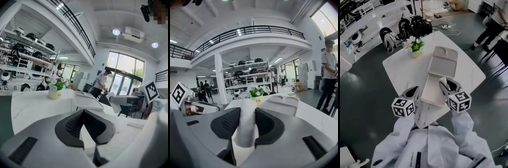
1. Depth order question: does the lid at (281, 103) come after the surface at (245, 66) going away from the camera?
Nope.
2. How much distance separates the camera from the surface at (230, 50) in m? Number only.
1.69
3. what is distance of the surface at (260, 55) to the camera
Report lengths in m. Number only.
3.21
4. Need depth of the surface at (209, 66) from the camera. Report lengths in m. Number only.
2.92
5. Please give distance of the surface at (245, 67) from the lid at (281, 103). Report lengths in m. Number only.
2.12
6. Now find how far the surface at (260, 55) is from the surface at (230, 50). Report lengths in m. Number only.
2.18
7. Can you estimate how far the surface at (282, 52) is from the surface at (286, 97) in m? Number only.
3.93
